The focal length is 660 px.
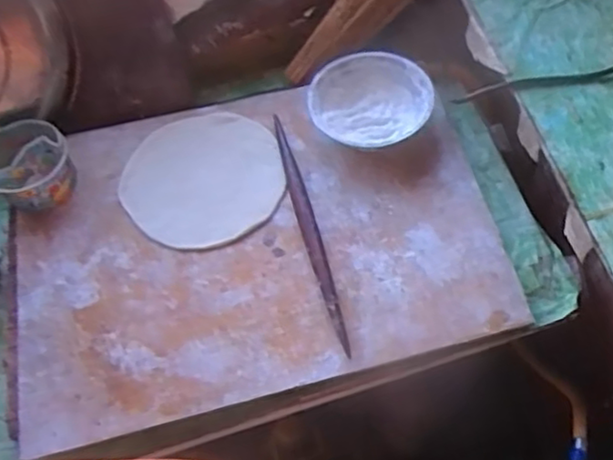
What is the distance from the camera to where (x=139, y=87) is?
3.202 ft

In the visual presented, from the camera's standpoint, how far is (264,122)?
0.94 metres

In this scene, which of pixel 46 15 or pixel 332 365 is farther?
pixel 46 15

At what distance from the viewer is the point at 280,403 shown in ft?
2.49

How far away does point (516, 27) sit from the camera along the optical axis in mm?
851

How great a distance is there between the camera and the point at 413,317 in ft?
2.54

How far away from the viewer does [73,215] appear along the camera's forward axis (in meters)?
0.89

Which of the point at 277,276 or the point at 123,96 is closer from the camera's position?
the point at 277,276

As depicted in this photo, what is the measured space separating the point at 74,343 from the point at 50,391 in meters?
0.06

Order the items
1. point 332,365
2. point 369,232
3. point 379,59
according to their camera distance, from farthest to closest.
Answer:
point 379,59, point 369,232, point 332,365

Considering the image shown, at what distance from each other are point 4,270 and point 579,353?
2.758ft

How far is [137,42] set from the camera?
958 millimetres

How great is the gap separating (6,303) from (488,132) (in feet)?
2.21

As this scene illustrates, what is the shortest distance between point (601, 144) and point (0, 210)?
2.581 ft

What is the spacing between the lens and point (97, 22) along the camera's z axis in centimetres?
94.8

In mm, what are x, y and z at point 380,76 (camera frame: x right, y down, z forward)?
(105, -216, 933)

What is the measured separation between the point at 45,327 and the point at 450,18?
966 millimetres

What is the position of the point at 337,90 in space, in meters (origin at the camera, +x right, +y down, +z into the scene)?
(0.045, -0.195, 0.937)

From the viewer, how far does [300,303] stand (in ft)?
2.61

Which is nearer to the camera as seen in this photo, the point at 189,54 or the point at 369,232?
the point at 369,232

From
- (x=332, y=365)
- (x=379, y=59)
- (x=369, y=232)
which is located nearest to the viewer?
(x=332, y=365)

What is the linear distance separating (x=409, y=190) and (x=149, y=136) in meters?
0.37

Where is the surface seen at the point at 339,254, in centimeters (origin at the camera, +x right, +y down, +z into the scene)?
(4.2, 3.1, 82.7)
